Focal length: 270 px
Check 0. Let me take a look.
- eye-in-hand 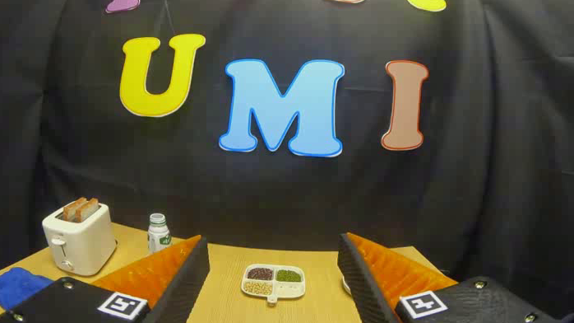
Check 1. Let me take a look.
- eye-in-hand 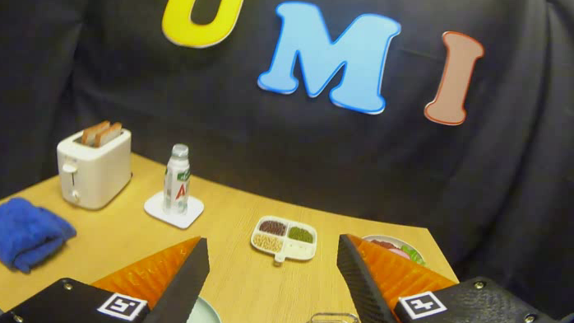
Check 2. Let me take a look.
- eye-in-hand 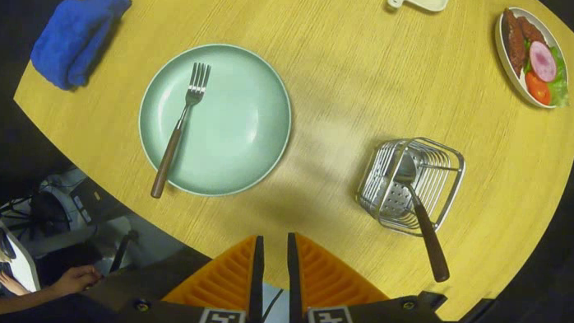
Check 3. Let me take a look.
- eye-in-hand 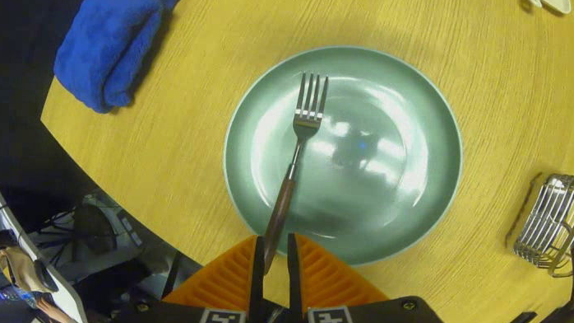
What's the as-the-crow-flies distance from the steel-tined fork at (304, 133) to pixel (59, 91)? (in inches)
19.0 inches.

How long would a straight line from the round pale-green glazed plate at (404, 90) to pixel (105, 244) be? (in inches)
51.0 inches.

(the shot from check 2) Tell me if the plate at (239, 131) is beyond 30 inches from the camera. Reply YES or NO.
NO.

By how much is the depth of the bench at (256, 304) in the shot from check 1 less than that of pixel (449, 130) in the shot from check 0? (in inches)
11.1 inches.

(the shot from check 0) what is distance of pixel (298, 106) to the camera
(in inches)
28.1 inches.

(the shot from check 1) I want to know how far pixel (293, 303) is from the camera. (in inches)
17.0 inches.

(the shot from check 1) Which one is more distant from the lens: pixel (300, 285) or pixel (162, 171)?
Pixel (162, 171).

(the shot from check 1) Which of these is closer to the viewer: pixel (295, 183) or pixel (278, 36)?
Pixel (278, 36).

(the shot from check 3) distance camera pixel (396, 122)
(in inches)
8.7 inches.

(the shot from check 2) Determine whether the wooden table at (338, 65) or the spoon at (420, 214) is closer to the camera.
The spoon.

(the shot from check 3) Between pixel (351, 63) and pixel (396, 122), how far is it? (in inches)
2.8 inches.

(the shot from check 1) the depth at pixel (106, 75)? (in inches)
30.5 inches.

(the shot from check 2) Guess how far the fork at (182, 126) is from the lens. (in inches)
12.8 inches.

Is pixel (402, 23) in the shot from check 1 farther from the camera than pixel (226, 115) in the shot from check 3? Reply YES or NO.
YES.

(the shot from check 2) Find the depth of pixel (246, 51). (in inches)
12.3 inches.

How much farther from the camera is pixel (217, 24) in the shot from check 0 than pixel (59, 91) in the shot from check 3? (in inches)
13.0 inches.

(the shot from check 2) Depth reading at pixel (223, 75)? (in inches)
13.3 inches.

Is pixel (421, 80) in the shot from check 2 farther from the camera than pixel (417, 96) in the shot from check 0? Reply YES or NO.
NO.

